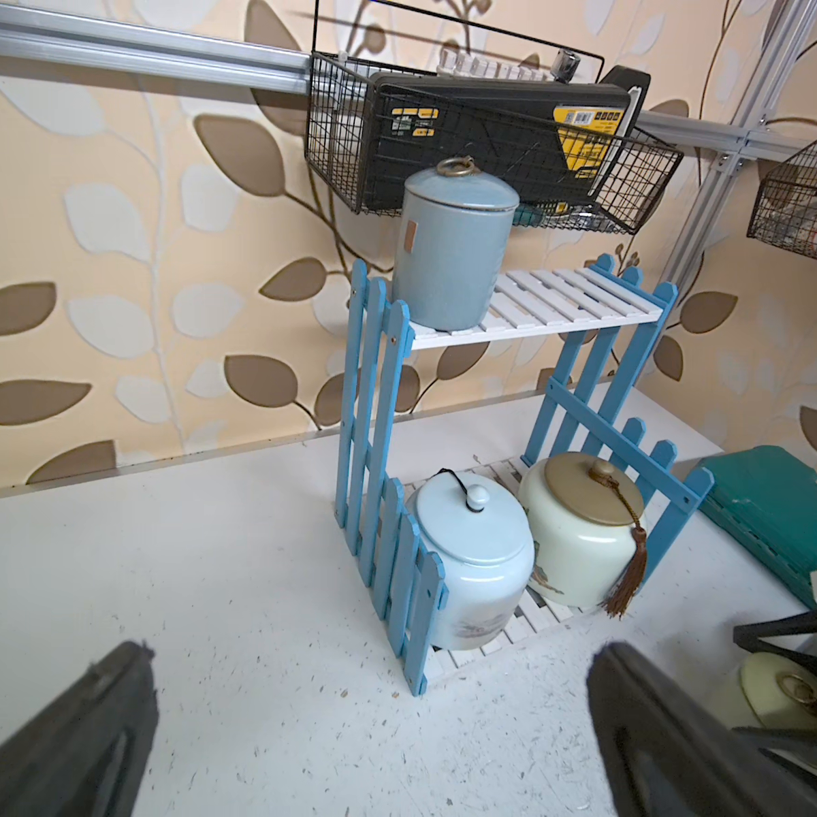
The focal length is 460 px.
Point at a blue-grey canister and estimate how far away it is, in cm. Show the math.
Pixel: (457, 214)
Endpoints: (399, 228), (502, 257)
Apparent size = √((502 − 399)² + (257 − 228)²) = 107 px
Real size ≈ 7.4 cm
Depth = focal length × real size / apparent size = 460 × 7.4 / 107 = 31.8 cm
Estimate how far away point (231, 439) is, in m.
0.640
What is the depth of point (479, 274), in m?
0.317
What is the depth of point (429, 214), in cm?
29.7
